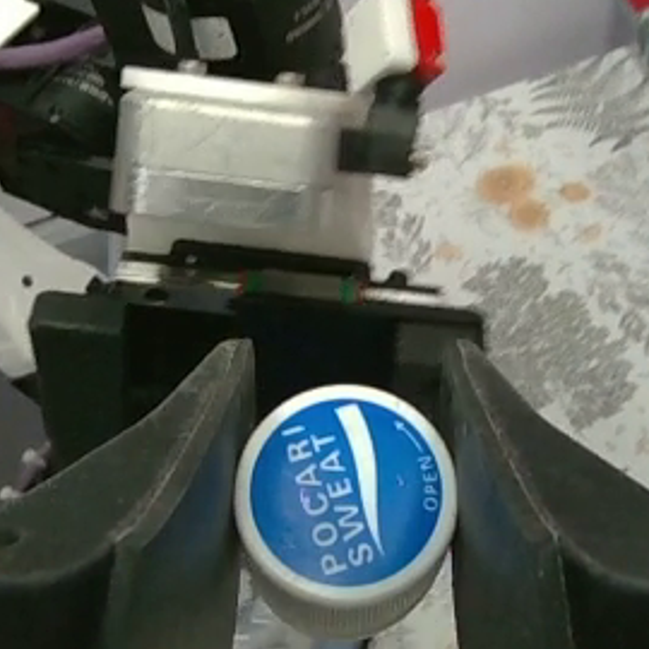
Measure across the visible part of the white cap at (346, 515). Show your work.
True span: about 2.9 cm
Edge pixels: (346, 385), (346, 638)
Span in pixels = 638 - 385 = 253 px
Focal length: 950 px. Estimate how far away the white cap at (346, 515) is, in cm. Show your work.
Distance from the camera = focal length * true span / span in pixels = 950 * 2.9 / 253 = 10.9 cm
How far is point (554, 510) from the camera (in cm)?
8.1
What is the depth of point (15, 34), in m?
0.34
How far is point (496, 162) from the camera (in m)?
0.74
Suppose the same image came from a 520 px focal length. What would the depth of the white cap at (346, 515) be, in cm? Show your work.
Distance from the camera = focal length * true span / span in pixels = 520 * 2.9 / 253 = 6.0 cm
